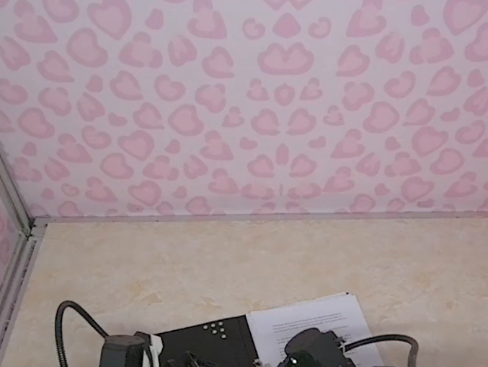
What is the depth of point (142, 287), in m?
1.118
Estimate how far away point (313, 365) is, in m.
0.726
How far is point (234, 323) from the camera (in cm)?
104.7
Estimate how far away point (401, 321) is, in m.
1.068
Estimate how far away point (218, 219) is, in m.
1.246
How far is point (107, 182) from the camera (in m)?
1.190
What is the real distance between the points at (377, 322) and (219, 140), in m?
0.487
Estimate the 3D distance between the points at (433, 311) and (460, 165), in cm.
33.3
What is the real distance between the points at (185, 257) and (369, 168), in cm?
44.4
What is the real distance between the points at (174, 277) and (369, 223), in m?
0.457
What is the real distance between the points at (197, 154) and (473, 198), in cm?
63.4
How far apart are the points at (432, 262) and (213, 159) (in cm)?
51.9
